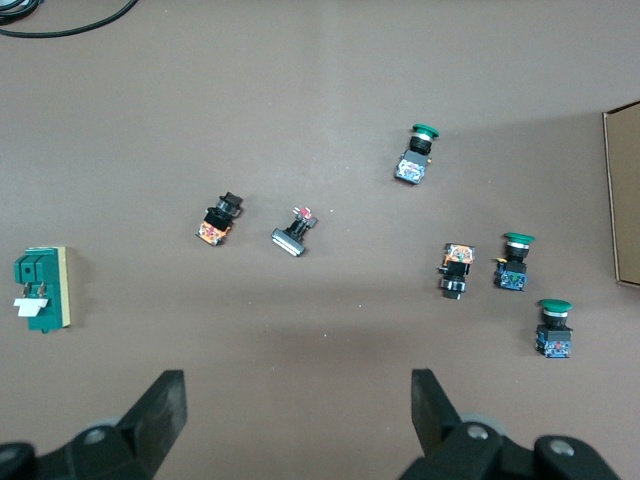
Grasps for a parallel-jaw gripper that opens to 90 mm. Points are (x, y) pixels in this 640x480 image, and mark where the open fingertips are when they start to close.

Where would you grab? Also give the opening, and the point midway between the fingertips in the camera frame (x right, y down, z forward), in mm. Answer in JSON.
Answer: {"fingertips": [[396, 148], [436, 164]], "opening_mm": 61, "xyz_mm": [133, -121, 550]}

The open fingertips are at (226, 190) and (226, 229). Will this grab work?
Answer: No

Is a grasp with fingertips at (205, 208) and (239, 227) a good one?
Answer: Yes

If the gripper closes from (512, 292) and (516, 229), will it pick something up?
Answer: Yes

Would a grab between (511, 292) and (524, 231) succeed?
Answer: Yes

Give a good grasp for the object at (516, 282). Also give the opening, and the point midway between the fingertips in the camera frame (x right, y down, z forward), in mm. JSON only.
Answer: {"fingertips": [[492, 257], [528, 264]], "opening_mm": 53, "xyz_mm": [270, 27, 553]}

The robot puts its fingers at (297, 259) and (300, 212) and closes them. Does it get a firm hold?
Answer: No

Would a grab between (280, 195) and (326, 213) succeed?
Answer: No

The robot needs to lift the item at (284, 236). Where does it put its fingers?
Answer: [[268, 228], [314, 245]]

